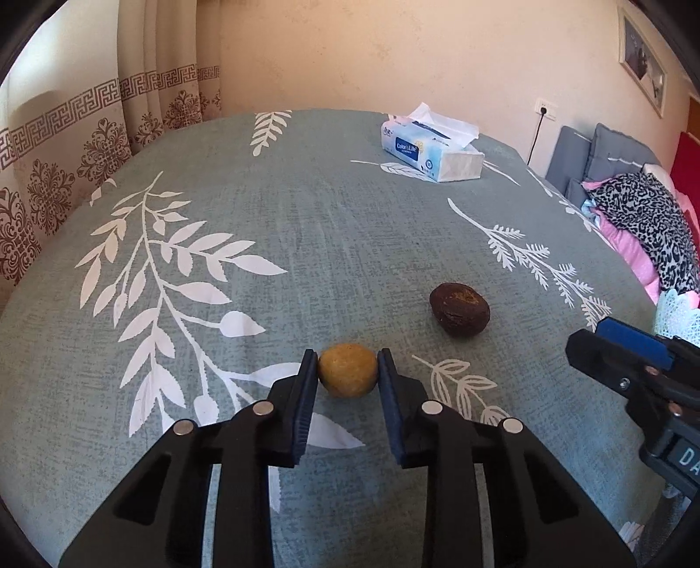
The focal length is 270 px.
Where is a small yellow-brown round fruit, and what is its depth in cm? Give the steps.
Pixel: (346, 365)
Opposite edges: (347, 343), (347, 397)
Size in the image = 397 - 343 = 54 px
True size ≈ 2.4 cm
Distance from the camera = focal length × true size / size in the image = 270 × 2.4 / 54 = 12.0 cm
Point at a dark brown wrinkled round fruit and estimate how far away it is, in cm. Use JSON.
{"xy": [460, 310], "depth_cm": 14.7}
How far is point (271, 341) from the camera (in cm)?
14.8
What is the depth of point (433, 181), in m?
0.301
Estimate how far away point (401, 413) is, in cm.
7.9
